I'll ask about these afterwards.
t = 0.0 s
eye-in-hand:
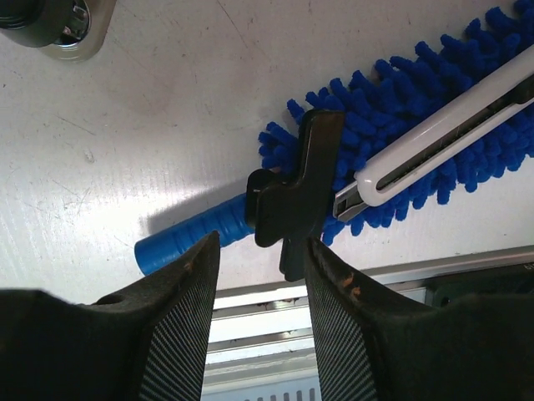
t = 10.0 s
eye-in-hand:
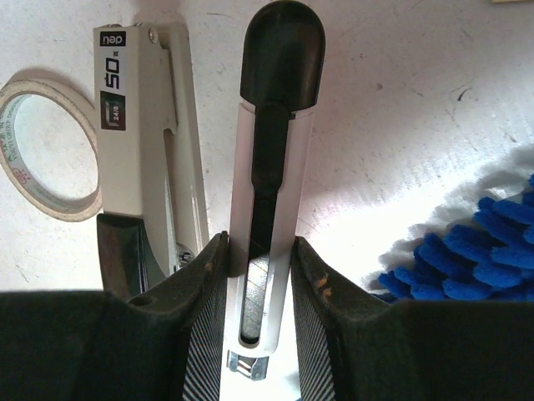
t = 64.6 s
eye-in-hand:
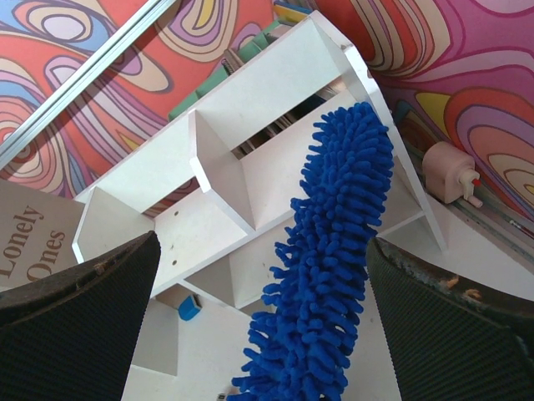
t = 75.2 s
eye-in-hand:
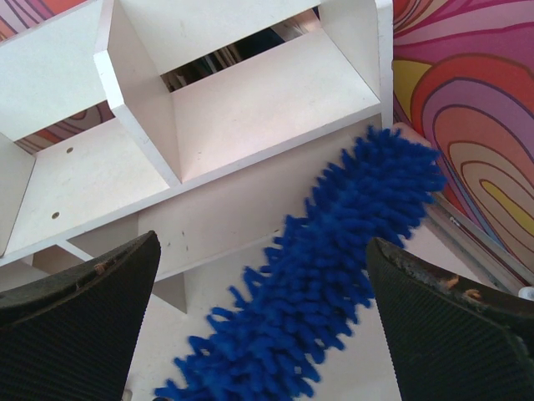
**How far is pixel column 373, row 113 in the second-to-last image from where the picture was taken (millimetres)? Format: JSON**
{"result_mm": 329}

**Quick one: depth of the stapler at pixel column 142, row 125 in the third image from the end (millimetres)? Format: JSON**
{"result_mm": 141}

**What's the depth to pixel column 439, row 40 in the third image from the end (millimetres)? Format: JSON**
{"result_mm": 129}

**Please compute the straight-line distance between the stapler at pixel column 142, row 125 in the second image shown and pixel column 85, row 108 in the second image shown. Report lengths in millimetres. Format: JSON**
{"result_mm": 72}

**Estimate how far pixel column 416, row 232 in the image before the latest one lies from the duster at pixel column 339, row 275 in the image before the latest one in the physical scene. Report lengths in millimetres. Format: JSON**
{"result_mm": 338}

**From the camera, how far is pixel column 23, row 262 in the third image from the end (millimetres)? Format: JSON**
{"result_mm": 278}

